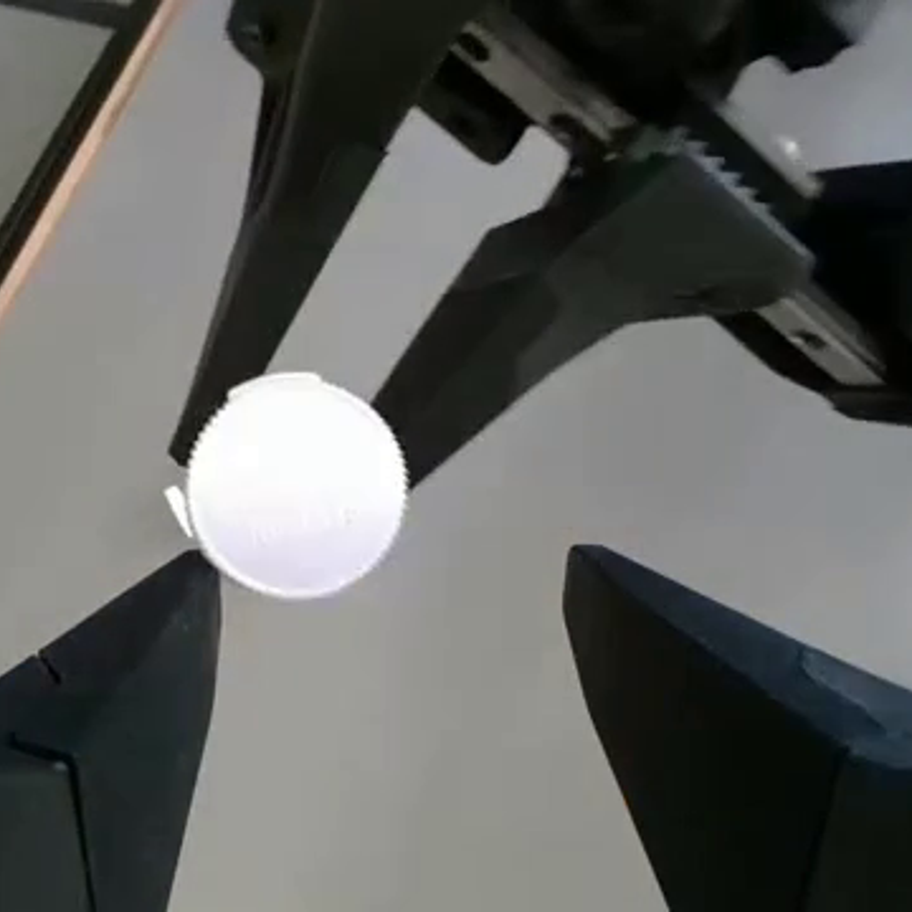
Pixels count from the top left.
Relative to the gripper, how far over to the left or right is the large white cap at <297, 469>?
Roughly 0.015 metres left for the large white cap at <297, 469>.
